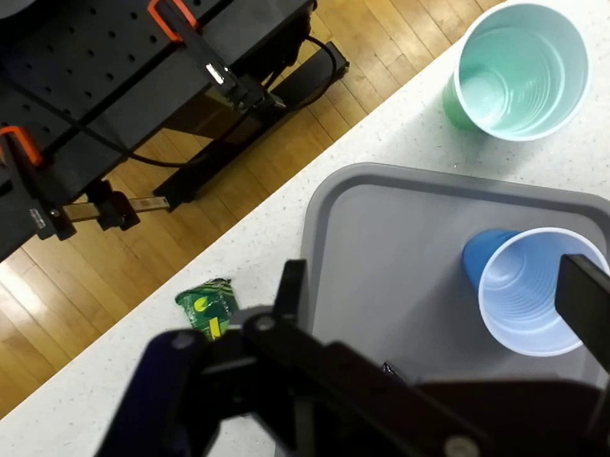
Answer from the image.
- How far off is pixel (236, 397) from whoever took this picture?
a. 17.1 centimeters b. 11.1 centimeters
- b. 11.1 centimeters
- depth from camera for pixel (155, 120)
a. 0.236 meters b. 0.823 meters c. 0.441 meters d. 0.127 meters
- c. 0.441 meters
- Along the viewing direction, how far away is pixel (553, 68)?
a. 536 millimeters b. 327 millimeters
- b. 327 millimeters
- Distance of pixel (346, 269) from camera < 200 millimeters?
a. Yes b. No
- b. No
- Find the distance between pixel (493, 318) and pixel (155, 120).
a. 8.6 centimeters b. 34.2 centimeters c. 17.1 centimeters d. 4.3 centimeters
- b. 34.2 centimeters
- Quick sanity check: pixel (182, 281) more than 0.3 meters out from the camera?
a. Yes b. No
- a. Yes
